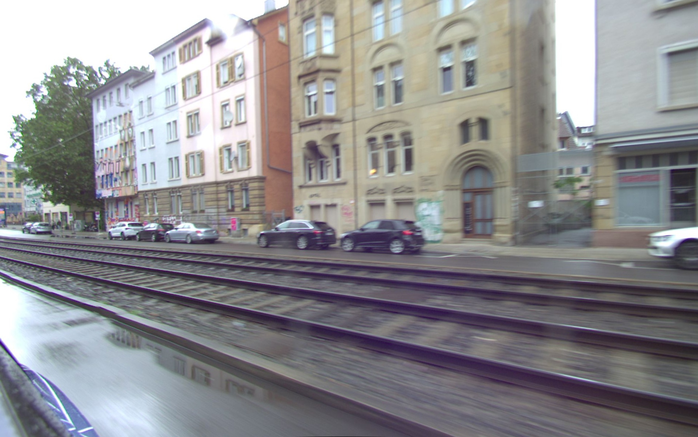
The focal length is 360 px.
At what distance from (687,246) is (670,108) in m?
5.84

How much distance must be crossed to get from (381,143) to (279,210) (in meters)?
9.26

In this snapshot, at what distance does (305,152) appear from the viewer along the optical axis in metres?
23.3

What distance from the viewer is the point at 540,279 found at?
7059mm

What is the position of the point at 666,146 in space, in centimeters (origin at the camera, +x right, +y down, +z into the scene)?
(1129, -241, 1267)

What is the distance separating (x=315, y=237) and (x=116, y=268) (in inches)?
361

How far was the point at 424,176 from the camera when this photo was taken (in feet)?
59.8

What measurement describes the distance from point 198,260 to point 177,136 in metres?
25.3

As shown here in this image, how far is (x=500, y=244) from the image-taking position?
15.4 meters

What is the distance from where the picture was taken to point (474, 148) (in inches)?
656

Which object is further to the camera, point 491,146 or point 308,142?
point 308,142

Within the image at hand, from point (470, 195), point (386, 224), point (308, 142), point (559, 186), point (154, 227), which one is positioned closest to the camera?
point (386, 224)

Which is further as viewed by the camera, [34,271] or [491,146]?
[491,146]

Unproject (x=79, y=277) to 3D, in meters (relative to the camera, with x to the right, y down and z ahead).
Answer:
(-5.90, 1.31, 8.09)

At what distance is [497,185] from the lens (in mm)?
16361

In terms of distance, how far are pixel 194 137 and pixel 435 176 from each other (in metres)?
22.0

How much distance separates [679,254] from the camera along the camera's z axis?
9.62 m

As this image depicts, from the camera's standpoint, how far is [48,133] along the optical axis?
44681 millimetres

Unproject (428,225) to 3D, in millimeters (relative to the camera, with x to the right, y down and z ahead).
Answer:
(4234, 417, 18113)

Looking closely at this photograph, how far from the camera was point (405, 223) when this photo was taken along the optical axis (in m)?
14.9

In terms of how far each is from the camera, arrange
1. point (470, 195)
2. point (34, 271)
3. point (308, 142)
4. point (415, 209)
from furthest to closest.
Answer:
point (308, 142) → point (415, 209) → point (470, 195) → point (34, 271)

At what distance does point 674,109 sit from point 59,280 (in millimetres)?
18528

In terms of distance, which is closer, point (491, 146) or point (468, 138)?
point (491, 146)
